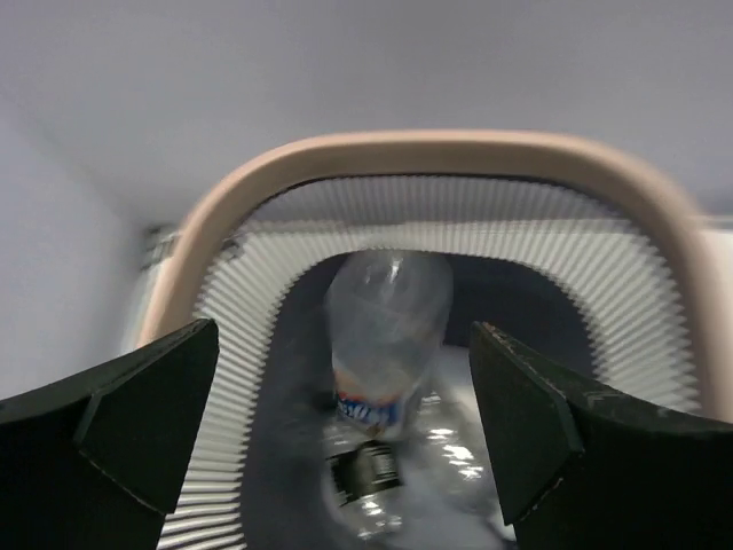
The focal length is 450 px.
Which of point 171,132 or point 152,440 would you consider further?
point 171,132

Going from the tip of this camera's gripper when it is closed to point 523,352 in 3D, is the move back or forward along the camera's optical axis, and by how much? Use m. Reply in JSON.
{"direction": "back", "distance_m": 0.038}

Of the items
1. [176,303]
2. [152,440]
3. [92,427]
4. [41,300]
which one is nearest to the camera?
[92,427]

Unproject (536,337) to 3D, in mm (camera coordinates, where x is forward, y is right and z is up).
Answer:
(302, 121, -39)

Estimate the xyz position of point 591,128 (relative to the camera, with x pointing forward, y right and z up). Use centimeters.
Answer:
(42.3, 22.2, 14.3)

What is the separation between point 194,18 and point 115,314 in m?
0.42

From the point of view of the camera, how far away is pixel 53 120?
1.468ft

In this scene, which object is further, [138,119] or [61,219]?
[61,219]

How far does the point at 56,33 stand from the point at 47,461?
414 millimetres

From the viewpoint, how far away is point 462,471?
1.423 feet

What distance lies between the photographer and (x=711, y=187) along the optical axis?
492 mm

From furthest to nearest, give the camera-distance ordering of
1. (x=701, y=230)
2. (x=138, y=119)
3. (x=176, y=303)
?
(x=138, y=119) → (x=176, y=303) → (x=701, y=230)

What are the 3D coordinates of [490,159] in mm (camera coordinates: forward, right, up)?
(233, 69, 62)

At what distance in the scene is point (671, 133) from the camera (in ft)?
1.39

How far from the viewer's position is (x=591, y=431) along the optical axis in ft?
0.23

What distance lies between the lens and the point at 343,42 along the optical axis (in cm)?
35.4

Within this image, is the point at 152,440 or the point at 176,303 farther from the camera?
the point at 176,303

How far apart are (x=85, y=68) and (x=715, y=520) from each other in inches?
19.10

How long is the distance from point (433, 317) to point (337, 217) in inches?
4.21

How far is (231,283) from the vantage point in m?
0.28

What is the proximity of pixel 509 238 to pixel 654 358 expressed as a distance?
0.379 feet

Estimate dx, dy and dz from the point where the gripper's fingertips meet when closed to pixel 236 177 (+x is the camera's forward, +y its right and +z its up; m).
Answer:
(0.102, -0.063, 0.074)

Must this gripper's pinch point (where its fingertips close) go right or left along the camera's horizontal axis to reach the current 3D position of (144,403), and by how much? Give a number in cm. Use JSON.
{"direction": "left", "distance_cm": 4.3}

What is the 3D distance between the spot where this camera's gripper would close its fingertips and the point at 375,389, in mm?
217

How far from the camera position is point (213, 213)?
254mm

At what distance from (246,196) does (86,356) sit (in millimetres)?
440

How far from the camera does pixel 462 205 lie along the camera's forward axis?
272 millimetres
